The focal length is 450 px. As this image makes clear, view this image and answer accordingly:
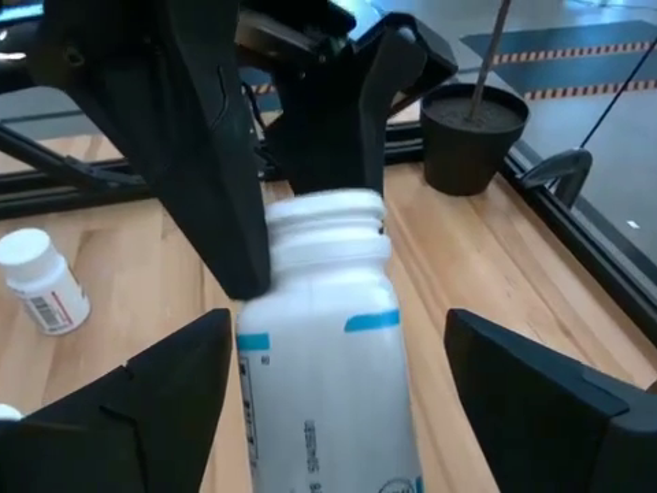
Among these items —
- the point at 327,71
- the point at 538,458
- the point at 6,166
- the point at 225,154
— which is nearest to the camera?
the point at 538,458

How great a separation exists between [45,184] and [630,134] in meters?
2.59

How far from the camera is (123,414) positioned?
0.06m

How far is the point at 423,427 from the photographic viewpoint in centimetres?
34.8

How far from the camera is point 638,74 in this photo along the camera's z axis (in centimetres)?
275.2

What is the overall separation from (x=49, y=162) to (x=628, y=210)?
206.5cm

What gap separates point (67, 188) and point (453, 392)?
0.49m

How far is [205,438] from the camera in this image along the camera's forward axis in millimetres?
85

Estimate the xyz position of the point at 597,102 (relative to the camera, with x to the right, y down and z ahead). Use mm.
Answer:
(1480, -797, 2544)

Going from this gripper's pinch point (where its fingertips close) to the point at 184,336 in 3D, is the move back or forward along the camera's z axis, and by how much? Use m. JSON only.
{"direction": "back", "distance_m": 0.023}

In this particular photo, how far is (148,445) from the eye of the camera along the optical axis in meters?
0.06

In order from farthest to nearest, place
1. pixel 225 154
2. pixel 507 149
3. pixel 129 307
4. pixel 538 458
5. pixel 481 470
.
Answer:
pixel 507 149 → pixel 129 307 → pixel 481 470 → pixel 225 154 → pixel 538 458

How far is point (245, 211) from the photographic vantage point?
0.10 metres

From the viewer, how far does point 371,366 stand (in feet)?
0.31

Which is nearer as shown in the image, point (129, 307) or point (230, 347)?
point (230, 347)

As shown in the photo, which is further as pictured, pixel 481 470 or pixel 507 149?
pixel 507 149

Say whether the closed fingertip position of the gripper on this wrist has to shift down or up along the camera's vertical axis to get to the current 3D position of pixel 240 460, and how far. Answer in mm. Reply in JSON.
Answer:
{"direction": "down", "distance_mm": 140}

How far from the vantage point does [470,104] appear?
53.4cm

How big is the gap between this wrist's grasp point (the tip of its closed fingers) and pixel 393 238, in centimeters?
39.6

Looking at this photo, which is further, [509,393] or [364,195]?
[364,195]

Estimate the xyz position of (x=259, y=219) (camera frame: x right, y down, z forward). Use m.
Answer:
(-0.015, -0.006, 0.099)

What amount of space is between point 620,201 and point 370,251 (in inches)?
85.93

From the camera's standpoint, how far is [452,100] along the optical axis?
1.818ft

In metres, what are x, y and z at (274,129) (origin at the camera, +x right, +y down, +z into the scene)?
(-0.020, -0.044, 0.166)

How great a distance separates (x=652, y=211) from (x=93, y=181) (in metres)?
2.08

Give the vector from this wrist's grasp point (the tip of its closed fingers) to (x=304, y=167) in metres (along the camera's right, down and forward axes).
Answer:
(-0.012, -0.046, 0.043)

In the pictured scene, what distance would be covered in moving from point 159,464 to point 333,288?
4.8 cm
